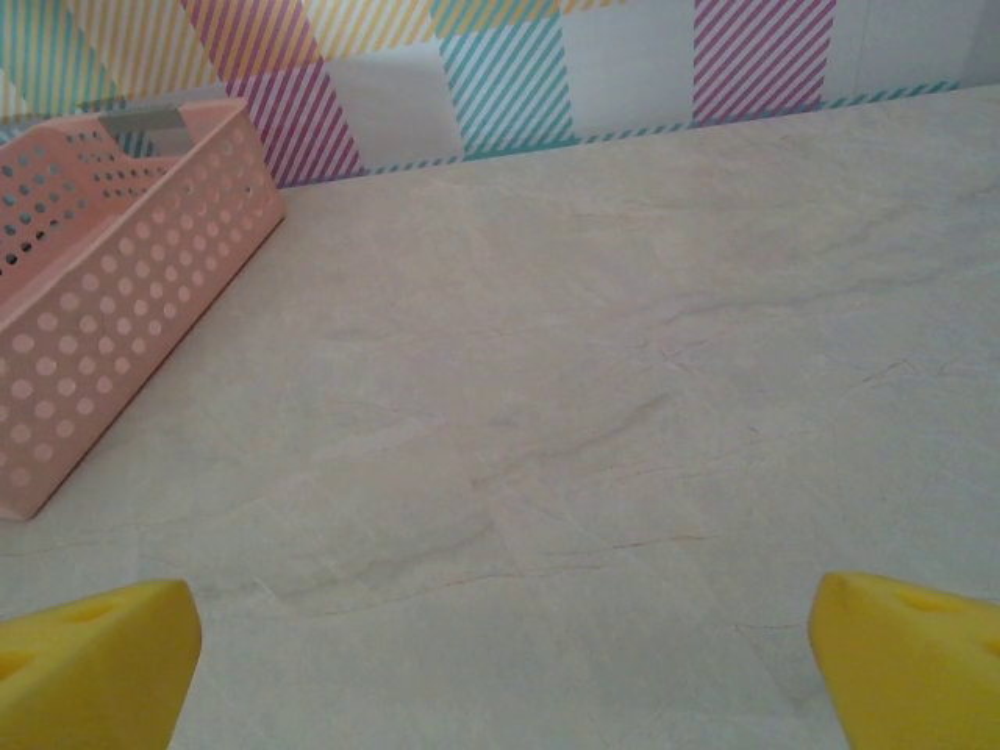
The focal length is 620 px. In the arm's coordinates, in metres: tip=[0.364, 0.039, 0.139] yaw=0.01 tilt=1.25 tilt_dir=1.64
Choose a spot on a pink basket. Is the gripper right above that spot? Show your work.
Pink basket: pixel (124, 299)
Where the gripper would land: below the image
Offset right in the image ≈ -0.220 m
Offset up in the image ≈ 0.223 m
Image right, in the arm's axes = (cos(yaw), sin(yaw)) = (cos(0.01), sin(0.01)) = (1.000, 0.010)
Image up, in the arm's axes = (-sin(yaw), cos(yaw)) = (-0.010, 1.000)
Move = offset right × image right + offset up × image up = -0.220 × (1.000, 0.010) + 0.223 × (-0.010, 1.000) = (-0.222, 0.221) m
Goal = tip + move = (0.364, 0.039) + (-0.222, 0.221) = (0.142, 0.260) m
Distance to move = √((-0.222)² + 0.221²) = 0.313 m
Lined up (within 0.02 m)? 0.313 ≥ 0.02, so no
